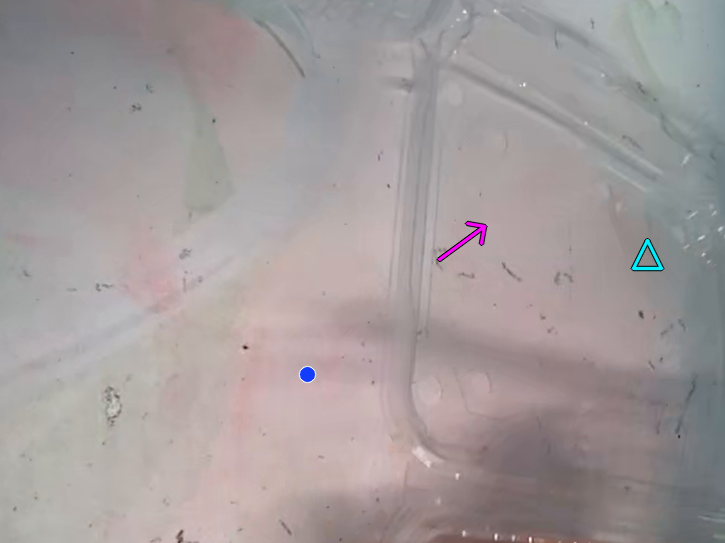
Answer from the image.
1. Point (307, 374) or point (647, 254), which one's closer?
Point (307, 374)
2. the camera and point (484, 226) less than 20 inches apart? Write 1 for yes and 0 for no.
1
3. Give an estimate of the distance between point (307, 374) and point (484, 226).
Around 3.2 inches
